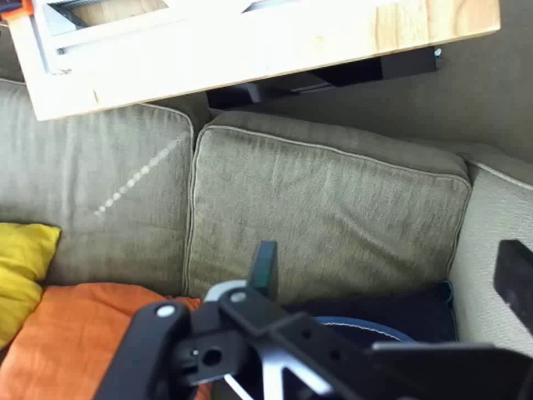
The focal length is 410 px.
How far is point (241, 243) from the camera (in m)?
0.862
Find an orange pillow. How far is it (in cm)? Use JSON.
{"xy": [64, 345], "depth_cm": 76.8}
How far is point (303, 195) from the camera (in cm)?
81.0
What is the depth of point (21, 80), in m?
0.908
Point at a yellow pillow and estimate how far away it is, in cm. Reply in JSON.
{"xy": [5, 251], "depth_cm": 88.4}
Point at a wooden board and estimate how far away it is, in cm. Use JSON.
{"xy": [195, 54], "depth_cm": 53.0}
